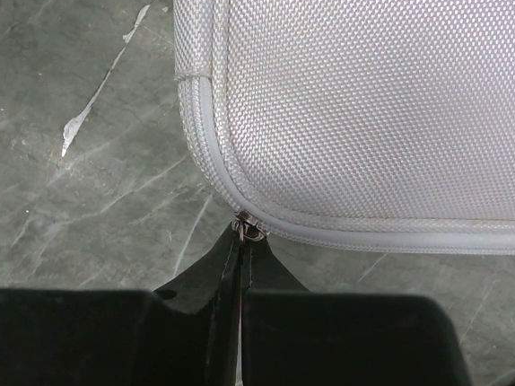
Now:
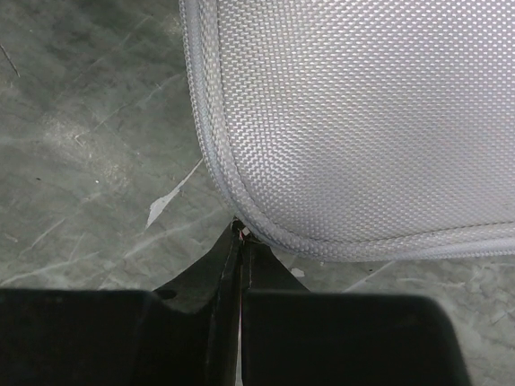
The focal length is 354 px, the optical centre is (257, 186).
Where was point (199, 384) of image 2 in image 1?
on the gripper
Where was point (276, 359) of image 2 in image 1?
on the gripper
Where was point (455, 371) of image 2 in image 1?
on the gripper
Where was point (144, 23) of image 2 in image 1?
out of view
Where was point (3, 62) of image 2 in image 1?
out of view
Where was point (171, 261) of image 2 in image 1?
[97, 184]
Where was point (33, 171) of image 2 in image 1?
out of view
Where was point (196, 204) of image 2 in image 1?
[111, 120]
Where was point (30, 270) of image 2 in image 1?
out of view
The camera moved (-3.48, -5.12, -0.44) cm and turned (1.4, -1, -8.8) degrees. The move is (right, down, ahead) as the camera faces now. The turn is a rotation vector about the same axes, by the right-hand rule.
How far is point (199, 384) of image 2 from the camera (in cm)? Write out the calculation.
Match in image 1: it moves with the camera, so can't triangulate
Estimated depth ≈ 5.9 cm
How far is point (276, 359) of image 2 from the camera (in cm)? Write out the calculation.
Match in image 1: it moves with the camera, so can't triangulate
Estimated depth ≈ 3.0 cm
